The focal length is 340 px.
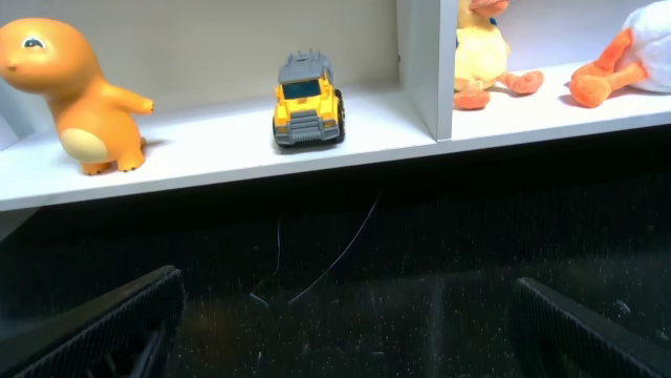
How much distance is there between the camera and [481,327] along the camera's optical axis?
0.794 feet

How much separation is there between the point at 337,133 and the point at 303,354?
6.90 inches

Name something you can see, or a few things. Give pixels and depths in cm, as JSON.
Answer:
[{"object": "yellow truck", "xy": [307, 100], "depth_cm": 28.6}, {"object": "yellow duck", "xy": [488, 58], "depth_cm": 33.4}, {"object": "orange dinosaur", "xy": [73, 95], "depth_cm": 29.0}]

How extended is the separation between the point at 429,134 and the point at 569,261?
156 millimetres

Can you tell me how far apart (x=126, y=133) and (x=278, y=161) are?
15.4 cm

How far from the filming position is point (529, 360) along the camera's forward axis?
0.086 metres

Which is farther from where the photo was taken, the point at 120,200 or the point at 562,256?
the point at 120,200

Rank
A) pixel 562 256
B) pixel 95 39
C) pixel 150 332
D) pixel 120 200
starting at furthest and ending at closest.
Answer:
pixel 120 200 → pixel 95 39 → pixel 562 256 → pixel 150 332

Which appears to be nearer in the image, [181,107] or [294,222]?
[294,222]

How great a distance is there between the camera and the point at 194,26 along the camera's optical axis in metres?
0.414

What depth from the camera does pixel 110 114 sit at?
31.1cm

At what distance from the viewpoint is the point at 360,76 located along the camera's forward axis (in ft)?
1.464

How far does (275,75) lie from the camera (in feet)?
1.467

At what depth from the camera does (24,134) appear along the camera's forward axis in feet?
1.574

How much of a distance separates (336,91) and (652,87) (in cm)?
27.4

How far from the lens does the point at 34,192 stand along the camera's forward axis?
1.058ft

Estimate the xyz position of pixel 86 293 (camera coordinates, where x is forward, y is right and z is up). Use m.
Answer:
(0.331, -0.238, -0.102)

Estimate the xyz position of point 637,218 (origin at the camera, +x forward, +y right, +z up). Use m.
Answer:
(0.306, 0.282, -0.026)
